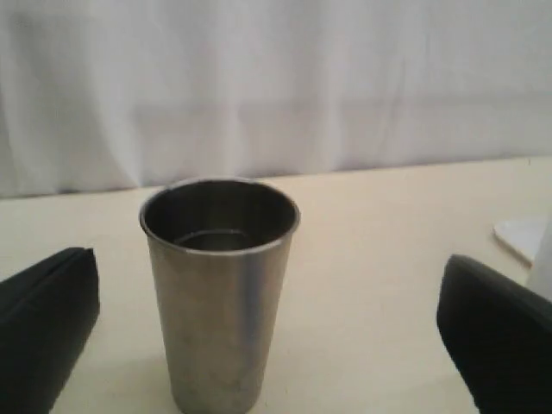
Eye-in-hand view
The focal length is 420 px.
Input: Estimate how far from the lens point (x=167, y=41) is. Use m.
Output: 0.521m
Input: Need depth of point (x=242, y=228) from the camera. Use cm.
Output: 28.9cm
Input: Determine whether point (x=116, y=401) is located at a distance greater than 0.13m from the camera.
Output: yes
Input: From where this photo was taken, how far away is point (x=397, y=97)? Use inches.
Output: 25.4in
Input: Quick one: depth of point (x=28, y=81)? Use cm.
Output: 49.0cm
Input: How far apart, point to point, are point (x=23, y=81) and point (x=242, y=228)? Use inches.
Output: 14.3in
